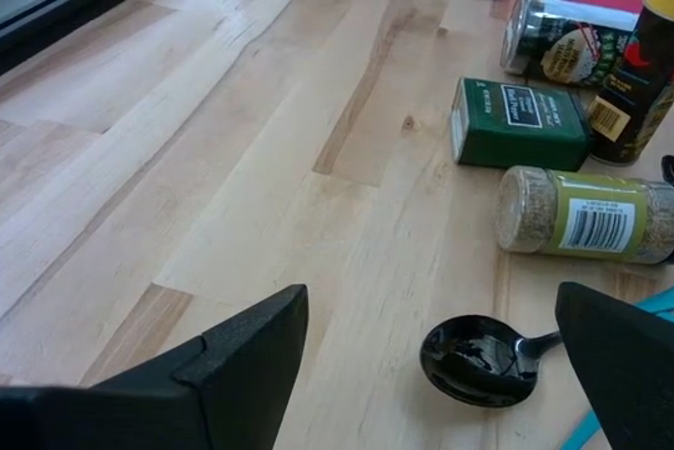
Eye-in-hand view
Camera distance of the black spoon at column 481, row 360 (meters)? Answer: 0.159
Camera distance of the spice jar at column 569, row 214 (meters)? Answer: 0.194
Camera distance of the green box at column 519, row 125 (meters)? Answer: 0.245
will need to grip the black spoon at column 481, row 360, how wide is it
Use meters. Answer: 0.038
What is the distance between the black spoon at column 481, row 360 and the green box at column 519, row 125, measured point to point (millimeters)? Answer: 149
